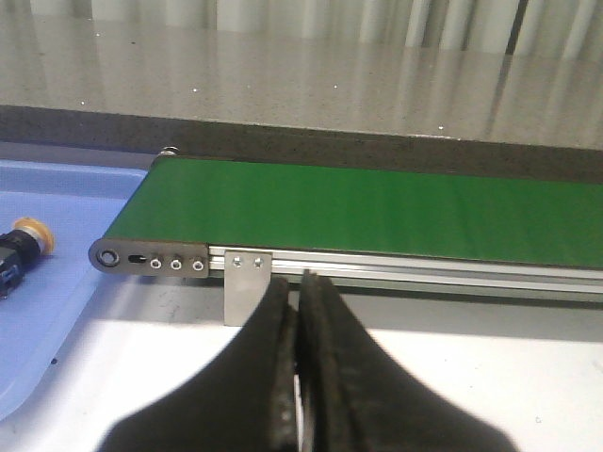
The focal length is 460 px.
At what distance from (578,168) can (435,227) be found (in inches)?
9.72

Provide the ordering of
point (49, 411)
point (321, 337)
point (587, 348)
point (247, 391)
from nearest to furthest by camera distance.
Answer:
point (247, 391) → point (321, 337) → point (49, 411) → point (587, 348)

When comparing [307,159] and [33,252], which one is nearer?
[33,252]

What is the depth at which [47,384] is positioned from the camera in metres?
0.299

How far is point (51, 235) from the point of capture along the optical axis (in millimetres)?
413

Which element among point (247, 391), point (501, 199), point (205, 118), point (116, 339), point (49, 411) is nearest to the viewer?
point (247, 391)

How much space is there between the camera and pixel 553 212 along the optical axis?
1.341ft

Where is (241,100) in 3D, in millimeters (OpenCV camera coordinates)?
(-75, -130, 572)

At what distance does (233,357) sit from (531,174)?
51.5 centimetres

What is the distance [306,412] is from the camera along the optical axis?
0.316 feet

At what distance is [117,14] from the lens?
3.463 ft

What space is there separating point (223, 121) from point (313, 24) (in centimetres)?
67.8

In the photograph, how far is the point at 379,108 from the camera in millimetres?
584

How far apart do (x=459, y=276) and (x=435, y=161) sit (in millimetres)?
201

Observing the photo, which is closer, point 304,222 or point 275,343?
point 275,343

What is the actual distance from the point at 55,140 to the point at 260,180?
24.5 cm

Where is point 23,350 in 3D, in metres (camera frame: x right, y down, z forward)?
(-0.190, 0.099, 0.317)

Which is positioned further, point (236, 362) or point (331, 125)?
point (331, 125)

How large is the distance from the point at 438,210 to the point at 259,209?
0.505ft

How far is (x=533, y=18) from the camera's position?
1.070m

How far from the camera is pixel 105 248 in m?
0.323

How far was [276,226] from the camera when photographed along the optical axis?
35.6cm

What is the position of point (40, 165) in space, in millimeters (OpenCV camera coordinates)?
(-287, -44, 510)
